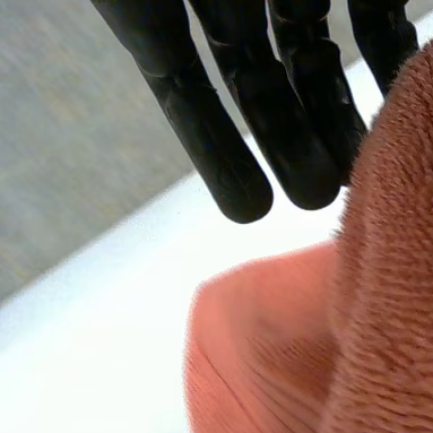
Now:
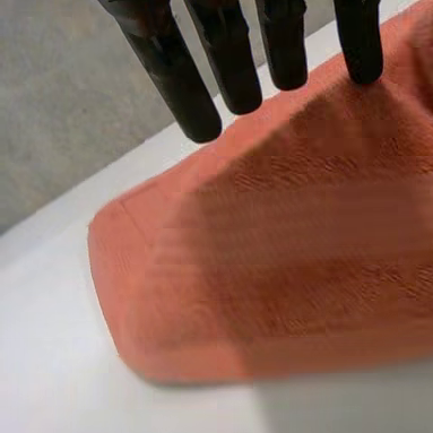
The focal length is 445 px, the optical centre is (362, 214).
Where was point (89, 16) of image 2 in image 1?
[80, 100]
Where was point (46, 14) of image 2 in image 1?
[38, 101]
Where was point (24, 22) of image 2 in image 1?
[16, 109]
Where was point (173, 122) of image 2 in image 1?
[161, 193]
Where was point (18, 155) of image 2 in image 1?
[8, 234]
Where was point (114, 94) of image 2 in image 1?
[103, 170]
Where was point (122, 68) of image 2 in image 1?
[111, 146]
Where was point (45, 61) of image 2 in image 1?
[36, 144]
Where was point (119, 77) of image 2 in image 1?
[108, 154]
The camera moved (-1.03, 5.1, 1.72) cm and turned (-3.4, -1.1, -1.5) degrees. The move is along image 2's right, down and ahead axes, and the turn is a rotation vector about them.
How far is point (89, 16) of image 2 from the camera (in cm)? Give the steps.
Same point in image 1: (80, 100)
Lens distortion: small
Without the rotation = (80, 100) rotated by (3.4, 1.1, 1.5) degrees = (90, 66)
Parallax in y = 66 - 16 = 50 px
Pixels from centre = 66 - 214 = -148 px
Depth = (focal length * move down - pixels from centre * move ahead) / parallax = (445 * 5.1 - (-148) * 1.72) / 50 = (2269.5 - (-254.56)) / 50 = 2524.06 / 50 = 50.5 cm
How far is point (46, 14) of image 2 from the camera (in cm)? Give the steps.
Same point in image 1: (38, 101)
Lens distortion: too large to triangulate
Depth ≈ 48.2 cm
